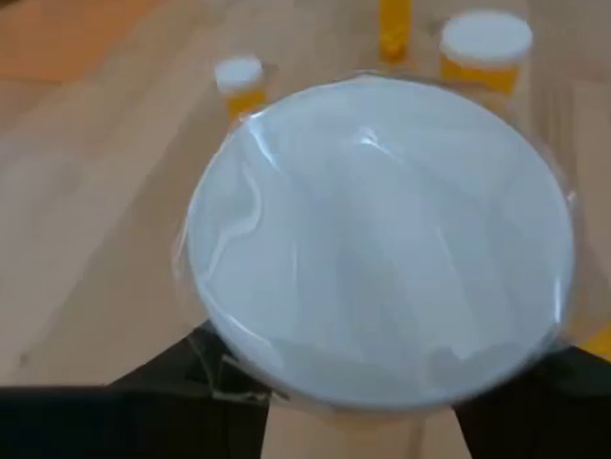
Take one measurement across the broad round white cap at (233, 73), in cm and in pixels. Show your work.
Real span ≈ 2.5 cm
Edge pixels: (216, 77), (262, 69)
Span in the image = √((262 - 216)² + (77 - 69)²) = 47 px
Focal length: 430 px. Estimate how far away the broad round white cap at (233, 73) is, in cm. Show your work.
Depth = focal length · real span / span in the image = 430 · 2.5 / 47 = 22.9 cm
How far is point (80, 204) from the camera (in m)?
0.269
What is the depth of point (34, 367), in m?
0.206
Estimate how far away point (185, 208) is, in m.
0.257
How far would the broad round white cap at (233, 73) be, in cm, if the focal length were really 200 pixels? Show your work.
Depth = focal length · real span / span in the image = 200 · 2.5 / 47 = 10.6 cm
